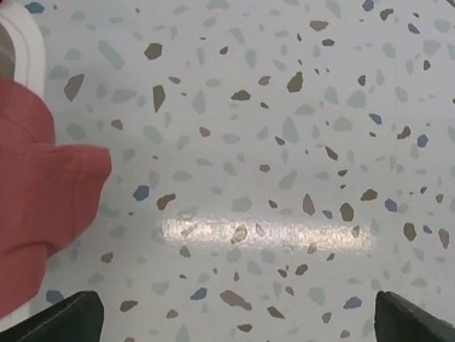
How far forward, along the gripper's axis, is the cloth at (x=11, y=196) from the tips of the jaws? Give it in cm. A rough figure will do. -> 10 cm
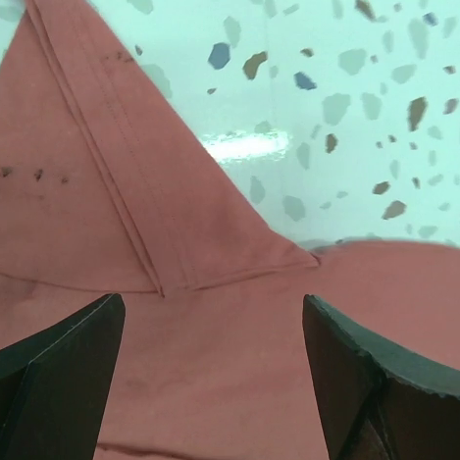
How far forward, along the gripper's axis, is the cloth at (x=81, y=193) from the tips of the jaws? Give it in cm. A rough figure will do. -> 8 cm
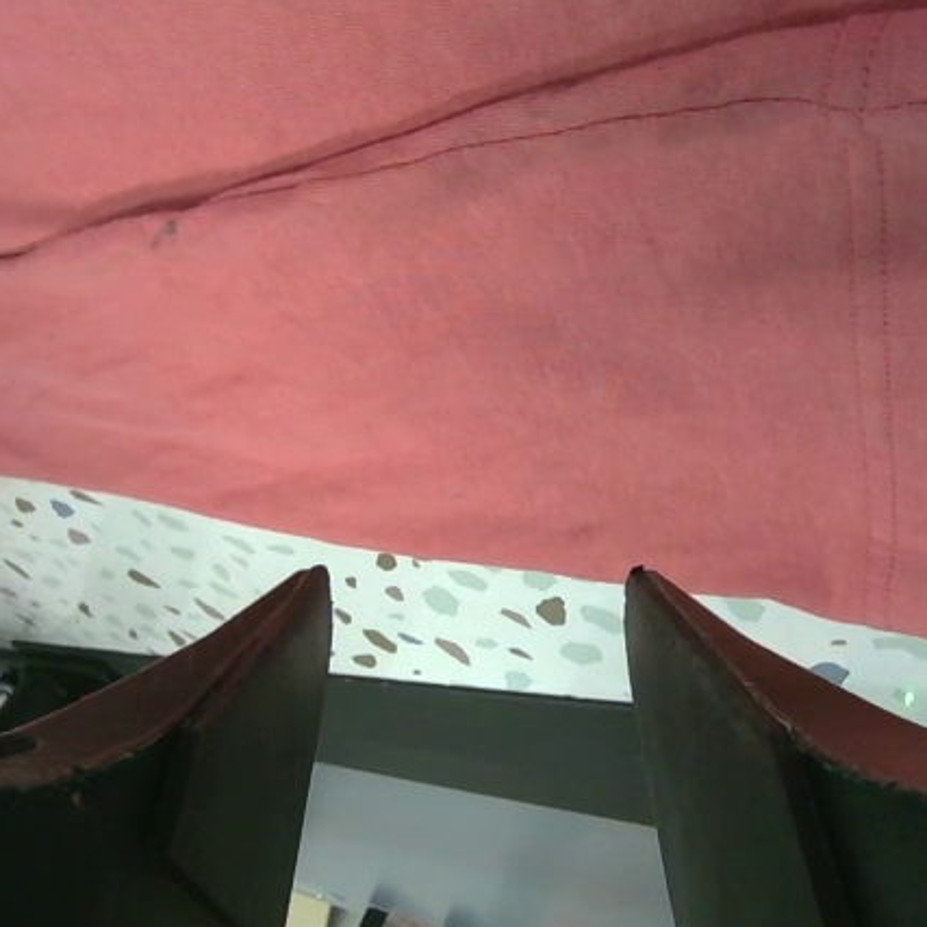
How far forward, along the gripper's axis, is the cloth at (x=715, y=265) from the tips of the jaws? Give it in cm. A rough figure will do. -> 6 cm
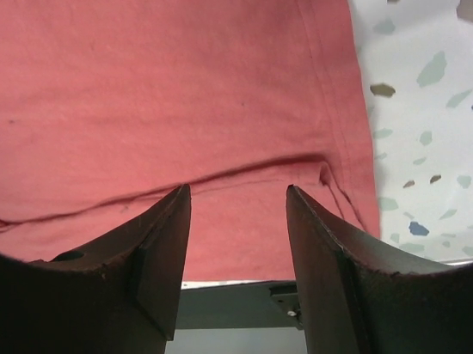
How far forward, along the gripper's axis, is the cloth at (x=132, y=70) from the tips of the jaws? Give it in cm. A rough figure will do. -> 9 cm
